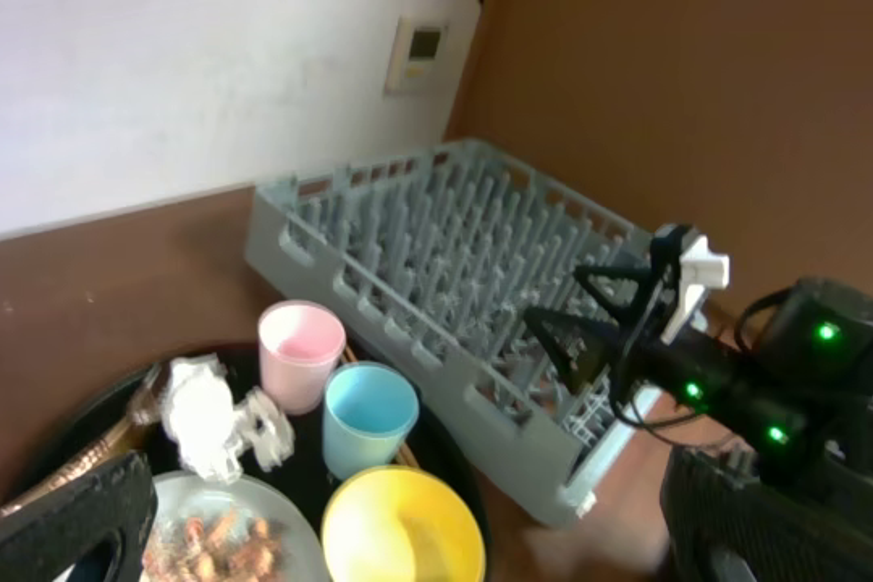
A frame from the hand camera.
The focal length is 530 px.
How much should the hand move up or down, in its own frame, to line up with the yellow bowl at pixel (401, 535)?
down 0.292 m

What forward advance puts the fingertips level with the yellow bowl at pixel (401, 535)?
approximately 0.224 m

